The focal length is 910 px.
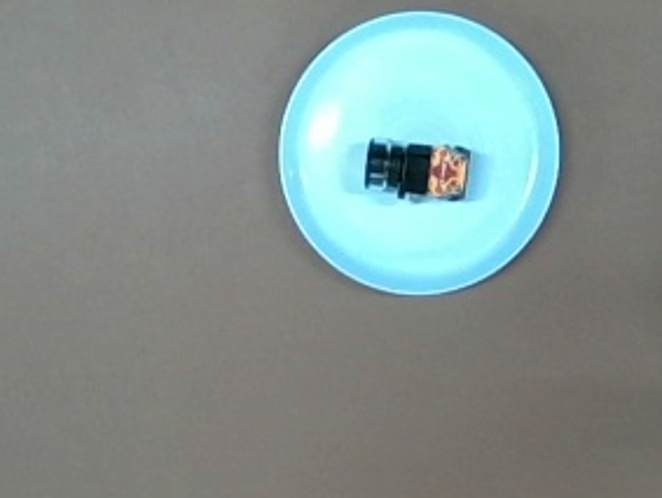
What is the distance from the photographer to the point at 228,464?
2.145 ft

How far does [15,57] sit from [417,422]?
37.6 centimetres

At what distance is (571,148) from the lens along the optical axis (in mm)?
612

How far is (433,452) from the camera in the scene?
637 millimetres

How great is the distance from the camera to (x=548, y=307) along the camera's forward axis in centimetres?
62.1

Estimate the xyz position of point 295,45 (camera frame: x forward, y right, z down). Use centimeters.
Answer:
(62.6, -2.3, -13.6)

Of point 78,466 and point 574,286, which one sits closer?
point 574,286

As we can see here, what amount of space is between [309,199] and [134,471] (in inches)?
9.34

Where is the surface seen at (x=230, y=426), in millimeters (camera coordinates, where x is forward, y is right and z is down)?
(652, -72, 128)

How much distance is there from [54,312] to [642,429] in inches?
16.74

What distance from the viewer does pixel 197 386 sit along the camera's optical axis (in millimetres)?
652

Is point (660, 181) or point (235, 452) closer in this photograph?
point (660, 181)

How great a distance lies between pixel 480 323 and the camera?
2.057 feet

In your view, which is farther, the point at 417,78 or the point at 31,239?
the point at 31,239

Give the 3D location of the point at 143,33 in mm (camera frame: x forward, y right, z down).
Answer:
(636, -126, -145)

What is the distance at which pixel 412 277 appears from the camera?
620 millimetres

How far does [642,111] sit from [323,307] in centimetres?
25.5

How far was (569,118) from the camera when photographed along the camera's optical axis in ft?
2.001

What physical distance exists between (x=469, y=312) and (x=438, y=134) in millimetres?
124

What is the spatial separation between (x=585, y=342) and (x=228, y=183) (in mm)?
272

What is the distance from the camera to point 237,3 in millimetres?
628
